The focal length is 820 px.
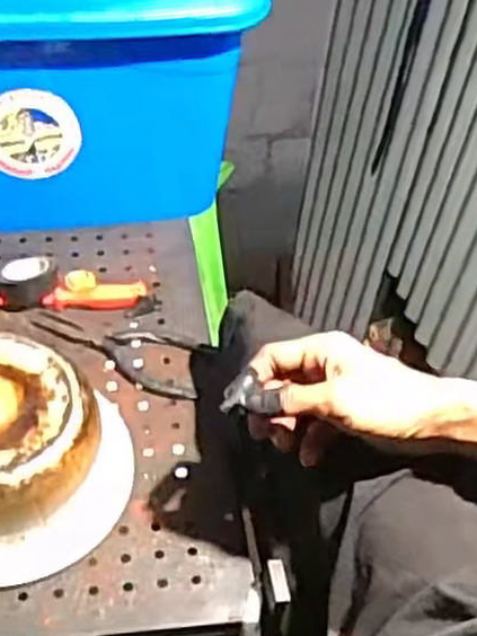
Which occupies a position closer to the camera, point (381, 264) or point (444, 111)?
point (444, 111)

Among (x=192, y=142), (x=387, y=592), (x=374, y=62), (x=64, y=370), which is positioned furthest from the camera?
(x=374, y=62)

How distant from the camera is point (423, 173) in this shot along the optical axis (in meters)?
1.87

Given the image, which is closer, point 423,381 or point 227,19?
point 423,381

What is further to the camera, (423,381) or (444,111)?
(444,111)

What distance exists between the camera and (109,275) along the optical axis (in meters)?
0.79

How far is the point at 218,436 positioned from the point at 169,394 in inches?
2.31

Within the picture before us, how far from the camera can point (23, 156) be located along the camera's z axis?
76.3 centimetres

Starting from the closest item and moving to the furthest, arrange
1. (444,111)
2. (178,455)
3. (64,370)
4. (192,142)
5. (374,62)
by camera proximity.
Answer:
(64,370), (178,455), (192,142), (444,111), (374,62)

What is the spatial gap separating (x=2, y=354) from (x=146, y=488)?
0.500 feet

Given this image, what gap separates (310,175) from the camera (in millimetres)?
2274

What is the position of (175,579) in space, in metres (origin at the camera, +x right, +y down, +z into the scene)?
(-0.046, 0.189, 0.577)

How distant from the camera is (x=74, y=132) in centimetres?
74.8

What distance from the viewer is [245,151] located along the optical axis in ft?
7.62

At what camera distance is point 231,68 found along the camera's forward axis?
29.14 inches

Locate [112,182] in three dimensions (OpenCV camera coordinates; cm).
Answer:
(-12.1, -12.7, 80.1)

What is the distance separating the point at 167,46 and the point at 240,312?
230 mm

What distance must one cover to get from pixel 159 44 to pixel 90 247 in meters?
0.21

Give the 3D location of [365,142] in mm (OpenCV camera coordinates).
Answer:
(308, -420, 2089)

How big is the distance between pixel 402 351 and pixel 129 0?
1446 millimetres

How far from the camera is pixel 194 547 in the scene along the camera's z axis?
597mm

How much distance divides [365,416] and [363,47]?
5.571 feet

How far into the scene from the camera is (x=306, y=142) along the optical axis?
2247 millimetres
